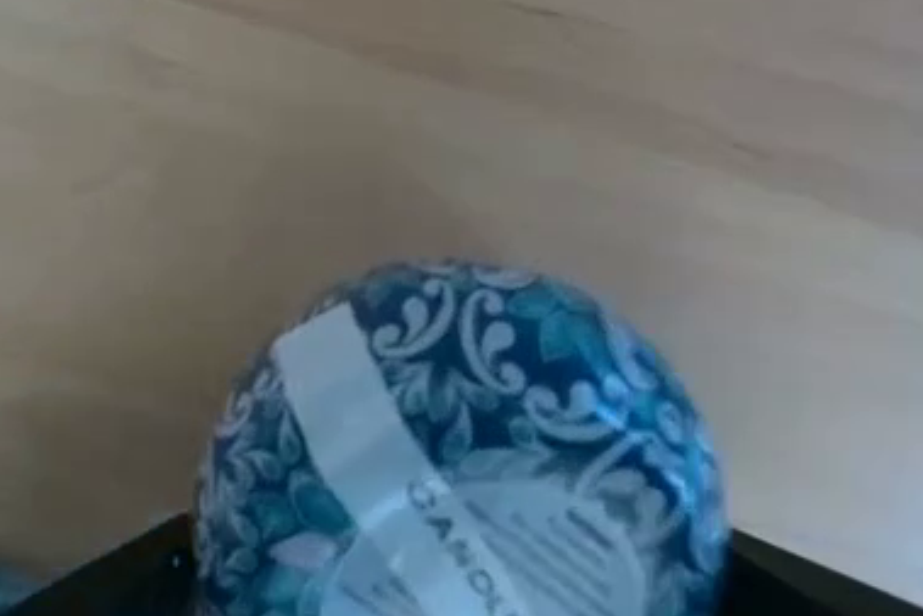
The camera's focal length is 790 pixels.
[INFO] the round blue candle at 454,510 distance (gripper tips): 4 centimetres.
